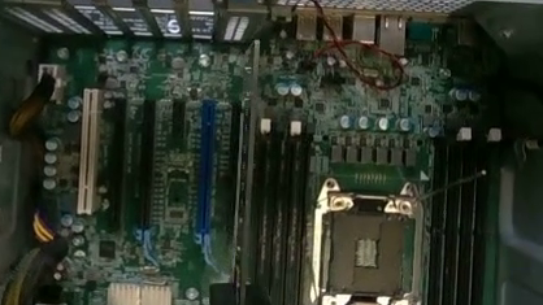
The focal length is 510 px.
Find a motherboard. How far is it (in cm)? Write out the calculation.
Location: (370, 225)
Edges: (42, 178), (488, 199)
Size in the image = sqrt((488 - 42)^2 + (199 - 178)^2) = 446 px
Real size: about 31.5 cm
Depth = focal length * real size / size in the image = 510 * 31.5 / 446 = 36.0 cm
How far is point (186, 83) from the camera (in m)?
0.366
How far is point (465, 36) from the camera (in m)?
0.338
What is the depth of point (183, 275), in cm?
36.3
